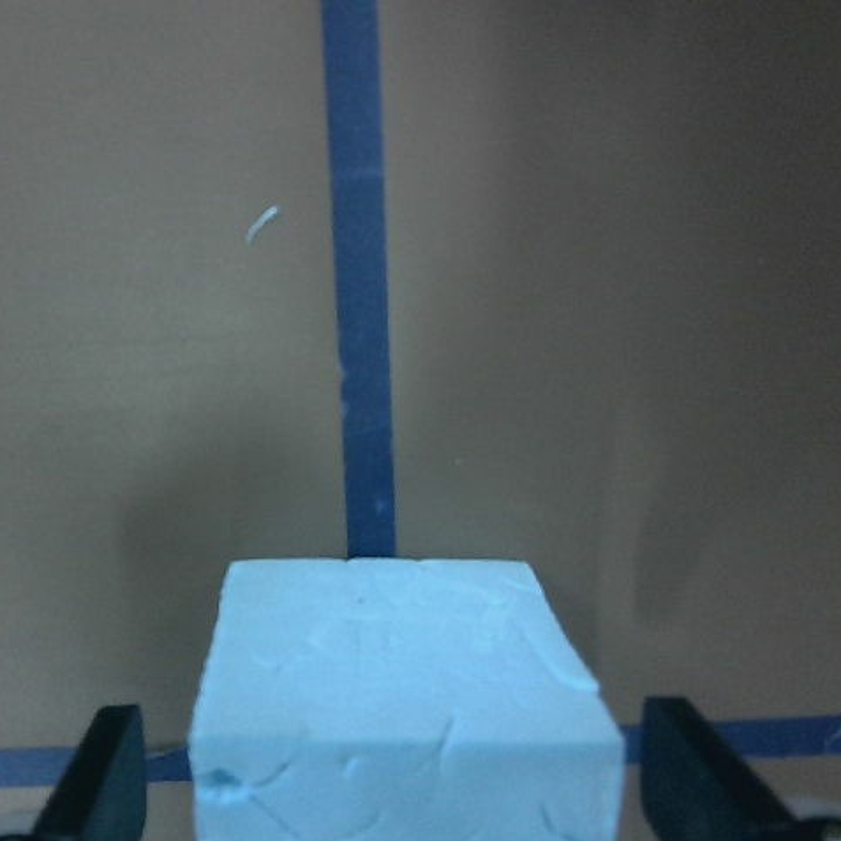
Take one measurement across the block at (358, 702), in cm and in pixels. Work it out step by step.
Actual span ≈ 5.9 cm
Edges: (198, 702), (602, 702)
Span in pixels = 602 − 198 = 404 px
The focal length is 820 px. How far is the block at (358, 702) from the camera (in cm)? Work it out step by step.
Distance from the camera = focal length × actual span ÷ span in pixels = 820 × 5.9 ÷ 404 = 12.0 cm
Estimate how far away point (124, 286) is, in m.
0.15
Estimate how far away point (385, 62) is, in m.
0.14
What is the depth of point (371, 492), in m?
0.17
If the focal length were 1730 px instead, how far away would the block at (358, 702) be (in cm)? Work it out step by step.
Distance from the camera = focal length × actual span ÷ span in pixels = 1730 × 5.9 ÷ 404 = 25.3 cm
